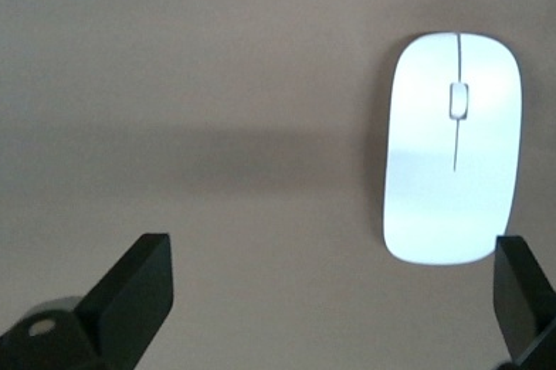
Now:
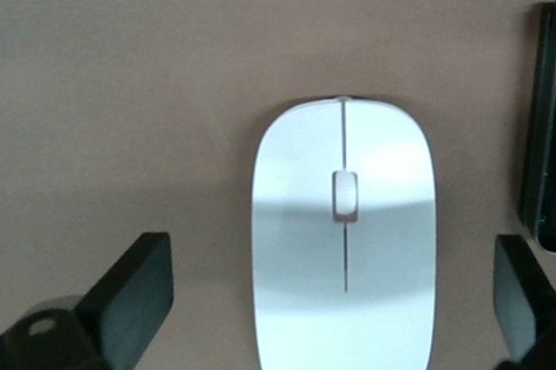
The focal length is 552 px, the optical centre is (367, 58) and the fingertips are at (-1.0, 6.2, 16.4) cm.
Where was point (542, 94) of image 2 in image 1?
out of view
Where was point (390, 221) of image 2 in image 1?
[489, 122]
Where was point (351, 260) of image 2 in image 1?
[459, 149]
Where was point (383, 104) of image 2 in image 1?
[487, 37]
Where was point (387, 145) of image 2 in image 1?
[490, 66]
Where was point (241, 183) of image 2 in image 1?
[376, 93]
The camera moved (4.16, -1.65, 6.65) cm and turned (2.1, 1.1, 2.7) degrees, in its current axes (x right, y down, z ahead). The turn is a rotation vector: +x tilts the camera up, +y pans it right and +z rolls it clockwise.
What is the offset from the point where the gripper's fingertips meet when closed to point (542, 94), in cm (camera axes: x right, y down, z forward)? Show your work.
In image 1: out of view, so can't triangulate
Estimated depth ≈ 17.6 cm
Right of the camera = (x − centre x) × depth / focal length = (542 − 367) × 17.6 / 552 = 5.6 cm
Down from the camera = (y − centre y) × depth / focal length = (94 − 58) × 17.6 / 552 = 1.1 cm
From the fingertips = (right, down, depth) − fingertips = (5.6, 1.1, 17.6) − (-1.0, 6.2, 16.4) = (6.6, -5.1, 1.2) cm
Would the fingertips close on that exact spot? no
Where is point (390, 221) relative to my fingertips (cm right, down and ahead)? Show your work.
In image 1: (489, 122)
Lens distortion: small
With the camera's turn undone = (489, 122) rotated by (-2.1, -1.1, -2.7) degrees = (482, 137)
Parallax in x = 482 − 390 = 92 px
Pixels from centre = 482 − 367 = 115 px
Depth = (focal length × move right − pixels from centre × move ahead) / parallax = (552 × 4.16 − 115 × 6.65) / 92 = (2296.32 − 764.75) / 92 = 1531.57 / 92 = 16.6 cm
Right of the camera = (x − centre x) × depth / focal length = (390 − 367) × 16.6 / 552 = 0.7 cm
Down from the camera = (y − centre y) × depth / focal length = (221 − 58) × 16.6 / 552 = 4.9 cm
From the fingertips = (right, down, depth) − fingertips = (0.7, 4.9, 16.6) − (-1.0, 6.2, 16.4) = (1.7, -1.3, 0.2) cm
Would the fingertips close on that exact spot? maybe
